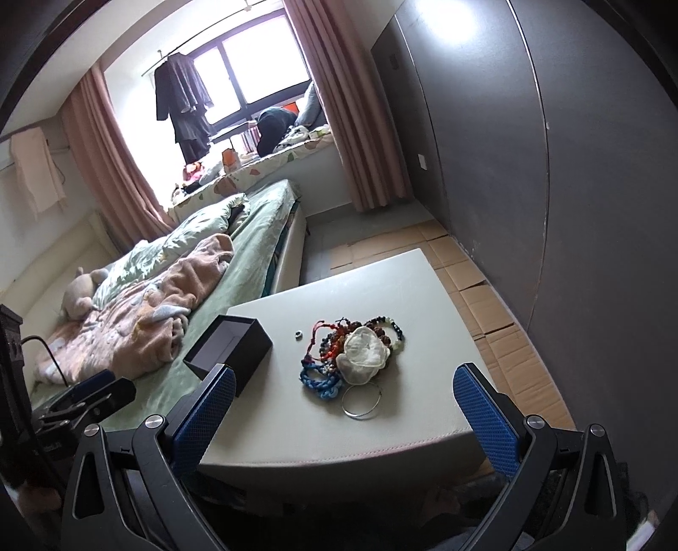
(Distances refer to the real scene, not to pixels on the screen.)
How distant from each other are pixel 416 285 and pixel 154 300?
0.66m

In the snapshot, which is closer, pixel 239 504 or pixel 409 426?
pixel 409 426

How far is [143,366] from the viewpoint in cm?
43.8

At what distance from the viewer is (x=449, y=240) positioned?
1.26 metres

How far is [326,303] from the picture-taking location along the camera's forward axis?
0.46 metres

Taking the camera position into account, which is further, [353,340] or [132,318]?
[132,318]

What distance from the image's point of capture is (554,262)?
18.99 inches

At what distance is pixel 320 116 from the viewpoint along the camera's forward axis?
5.327 feet

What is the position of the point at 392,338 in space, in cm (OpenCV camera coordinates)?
(6.8, 6.3, 35.0)

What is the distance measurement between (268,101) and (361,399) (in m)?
2.83

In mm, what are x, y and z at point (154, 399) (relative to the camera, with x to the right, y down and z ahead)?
(-374, 213, 388)

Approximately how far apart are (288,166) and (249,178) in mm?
300

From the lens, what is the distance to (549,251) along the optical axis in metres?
0.49

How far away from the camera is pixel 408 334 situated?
0.34m

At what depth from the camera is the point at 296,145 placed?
63.40 inches

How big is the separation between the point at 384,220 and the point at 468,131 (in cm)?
101.6

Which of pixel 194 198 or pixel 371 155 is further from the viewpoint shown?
pixel 194 198
